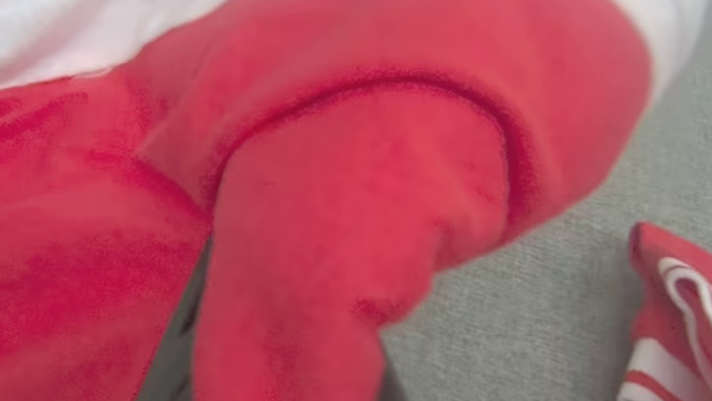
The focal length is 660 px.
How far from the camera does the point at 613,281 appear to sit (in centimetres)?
22.5

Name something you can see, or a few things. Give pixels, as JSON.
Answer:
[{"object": "red garment", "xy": [343, 37]}]

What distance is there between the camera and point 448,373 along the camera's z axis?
19.4 cm

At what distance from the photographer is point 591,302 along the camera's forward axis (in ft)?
0.716

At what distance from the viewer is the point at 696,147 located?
270 millimetres

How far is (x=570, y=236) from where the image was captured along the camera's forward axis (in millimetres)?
229
